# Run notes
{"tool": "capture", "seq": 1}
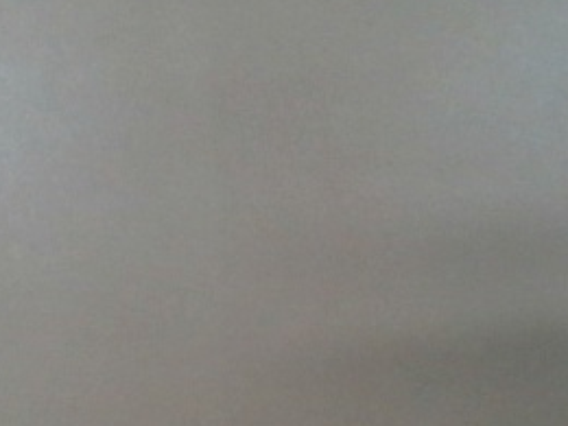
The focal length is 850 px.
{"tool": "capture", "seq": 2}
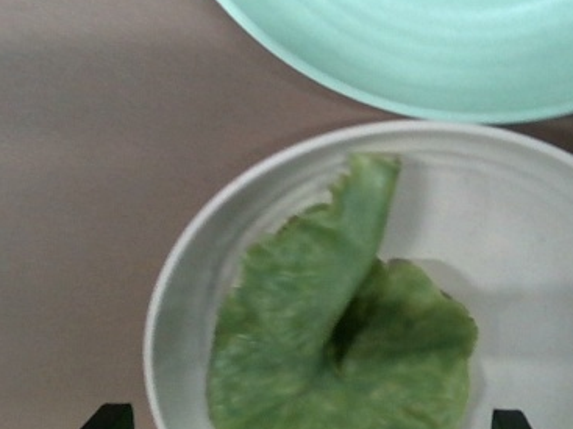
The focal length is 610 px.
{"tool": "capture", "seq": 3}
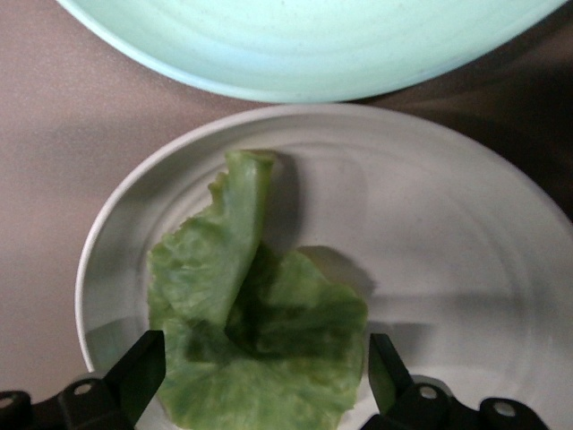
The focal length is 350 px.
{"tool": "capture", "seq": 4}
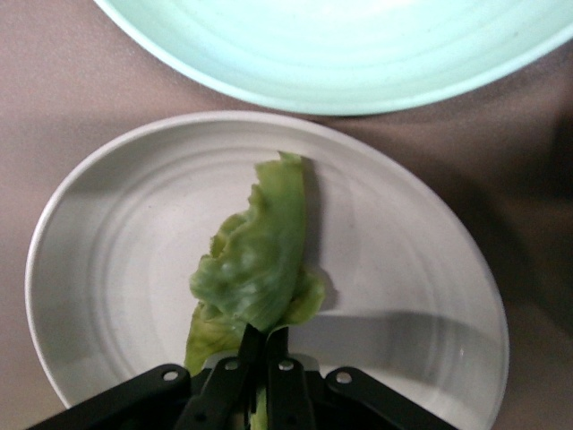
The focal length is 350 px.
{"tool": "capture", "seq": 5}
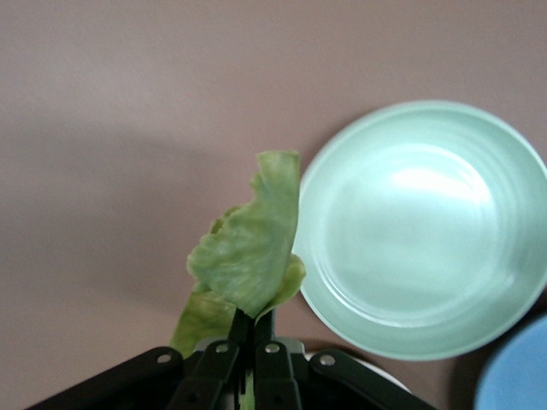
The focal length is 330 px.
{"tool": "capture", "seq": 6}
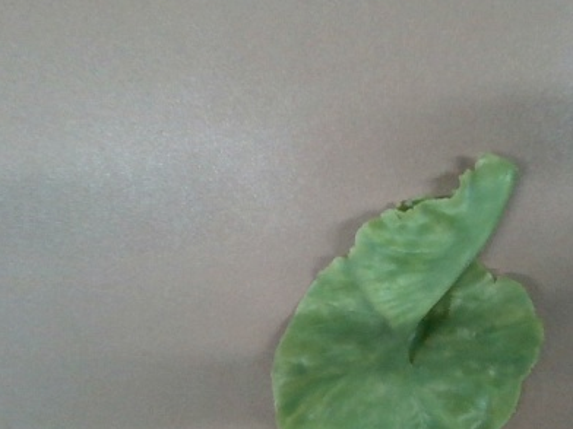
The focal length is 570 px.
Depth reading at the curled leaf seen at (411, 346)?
22.8 cm
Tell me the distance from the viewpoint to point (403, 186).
22.9 cm
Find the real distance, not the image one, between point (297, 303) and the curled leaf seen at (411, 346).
5.2 cm
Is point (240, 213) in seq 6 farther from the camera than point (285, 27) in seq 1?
no
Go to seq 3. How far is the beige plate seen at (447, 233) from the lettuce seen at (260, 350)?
8.8 cm
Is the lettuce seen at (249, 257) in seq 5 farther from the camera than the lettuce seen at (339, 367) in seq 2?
no
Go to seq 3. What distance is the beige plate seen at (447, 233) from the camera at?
12.5 cm
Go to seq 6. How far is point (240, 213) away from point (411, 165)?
7.3 cm
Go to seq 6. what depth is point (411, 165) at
22.7 cm
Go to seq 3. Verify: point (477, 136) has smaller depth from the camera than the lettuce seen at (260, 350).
yes
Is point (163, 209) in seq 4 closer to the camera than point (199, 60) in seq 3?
no
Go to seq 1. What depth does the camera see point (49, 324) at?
59.7 cm
